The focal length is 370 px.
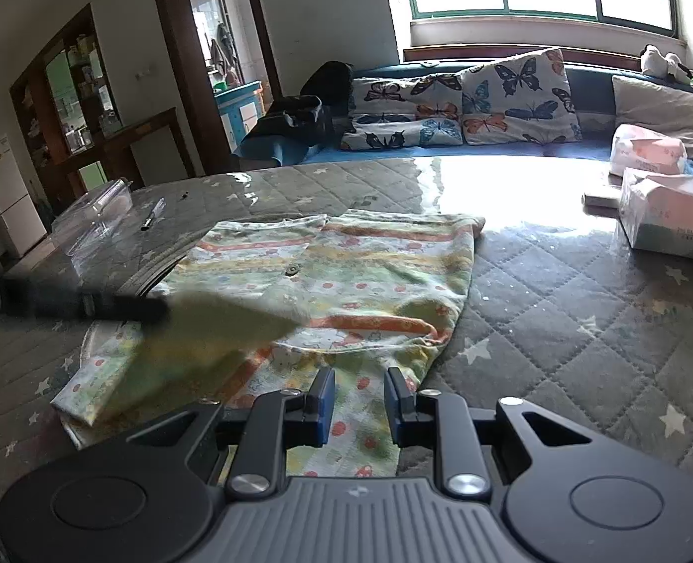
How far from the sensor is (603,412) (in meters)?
0.166

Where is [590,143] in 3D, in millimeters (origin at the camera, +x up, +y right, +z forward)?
(664, 1152, 1390)

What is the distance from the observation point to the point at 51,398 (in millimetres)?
265

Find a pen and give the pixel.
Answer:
[152, 216]

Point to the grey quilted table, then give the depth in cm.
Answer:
(582,340), 21.2 cm

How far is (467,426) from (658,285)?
28.1 centimetres

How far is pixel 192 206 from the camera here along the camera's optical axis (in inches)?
22.99

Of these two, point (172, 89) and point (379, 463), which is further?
point (172, 89)

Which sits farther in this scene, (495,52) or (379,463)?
(495,52)

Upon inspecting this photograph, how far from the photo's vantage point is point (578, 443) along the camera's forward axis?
6.4 cm

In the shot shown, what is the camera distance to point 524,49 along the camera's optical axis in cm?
173.4

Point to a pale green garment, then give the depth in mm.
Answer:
(338, 281), 326 mm

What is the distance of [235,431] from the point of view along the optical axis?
0.086 meters

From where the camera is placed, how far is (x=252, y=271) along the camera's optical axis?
0.372 meters

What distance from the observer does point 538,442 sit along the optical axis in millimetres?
64

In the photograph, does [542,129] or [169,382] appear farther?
[542,129]

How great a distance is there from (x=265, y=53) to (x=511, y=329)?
2.364 meters

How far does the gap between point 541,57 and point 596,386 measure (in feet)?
5.886

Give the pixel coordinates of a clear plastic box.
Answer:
(94, 221)

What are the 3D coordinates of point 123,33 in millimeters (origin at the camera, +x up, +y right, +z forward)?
(1985, -1804, 2053)

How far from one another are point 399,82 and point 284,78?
802 millimetres
